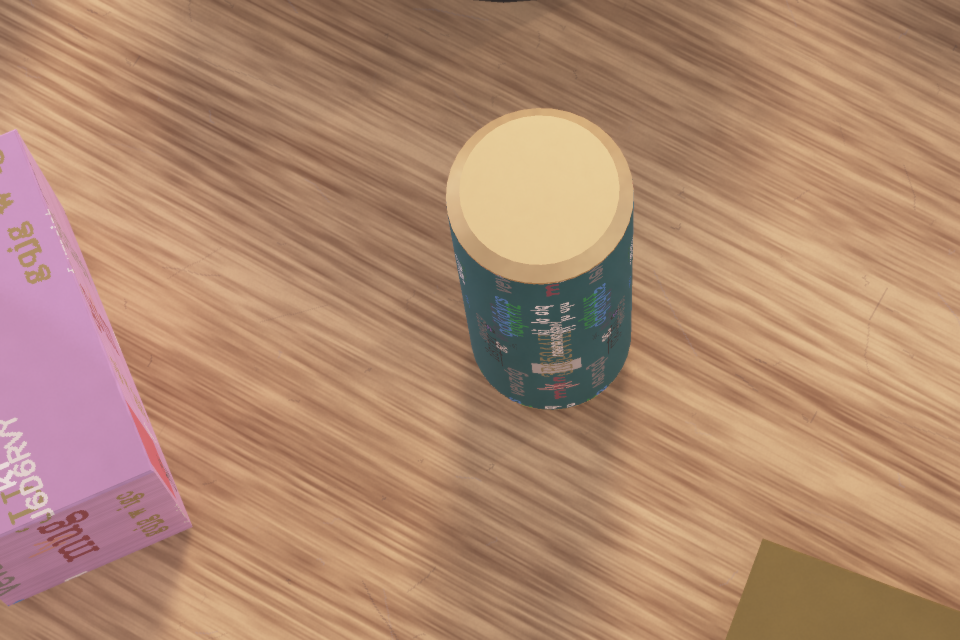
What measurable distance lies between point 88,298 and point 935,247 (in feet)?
0.917

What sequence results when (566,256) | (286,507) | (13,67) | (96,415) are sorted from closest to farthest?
1. (566,256)
2. (96,415)
3. (286,507)
4. (13,67)

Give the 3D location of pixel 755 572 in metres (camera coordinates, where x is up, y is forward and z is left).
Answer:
(-0.079, 0.761, -0.086)

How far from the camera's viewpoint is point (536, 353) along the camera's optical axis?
2.430 feet

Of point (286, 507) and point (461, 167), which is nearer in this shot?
point (461, 167)

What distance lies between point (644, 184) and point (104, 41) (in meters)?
0.196

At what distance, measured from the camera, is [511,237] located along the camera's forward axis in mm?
680

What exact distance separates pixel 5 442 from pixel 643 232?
22.6 centimetres

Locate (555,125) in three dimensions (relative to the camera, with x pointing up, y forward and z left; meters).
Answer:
(0.055, 0.690, -0.021)

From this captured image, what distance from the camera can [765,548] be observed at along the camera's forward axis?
763mm

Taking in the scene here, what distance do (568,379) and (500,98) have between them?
0.120 meters

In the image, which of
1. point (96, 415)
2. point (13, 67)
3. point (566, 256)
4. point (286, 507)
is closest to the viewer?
point (566, 256)

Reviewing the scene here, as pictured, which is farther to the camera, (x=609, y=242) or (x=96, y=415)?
(x=96, y=415)

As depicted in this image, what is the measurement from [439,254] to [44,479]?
0.539ft

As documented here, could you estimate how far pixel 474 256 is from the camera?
682mm

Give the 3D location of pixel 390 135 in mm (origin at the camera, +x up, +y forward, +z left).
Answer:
(63, 837, 31)

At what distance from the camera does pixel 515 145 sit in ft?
2.259

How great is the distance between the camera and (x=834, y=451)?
0.793 m

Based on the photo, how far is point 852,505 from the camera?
2.583 feet

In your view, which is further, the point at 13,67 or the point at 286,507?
the point at 13,67

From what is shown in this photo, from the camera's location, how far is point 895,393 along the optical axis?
2.620ft

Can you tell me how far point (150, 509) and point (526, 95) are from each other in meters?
0.197

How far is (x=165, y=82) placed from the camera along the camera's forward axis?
848 millimetres
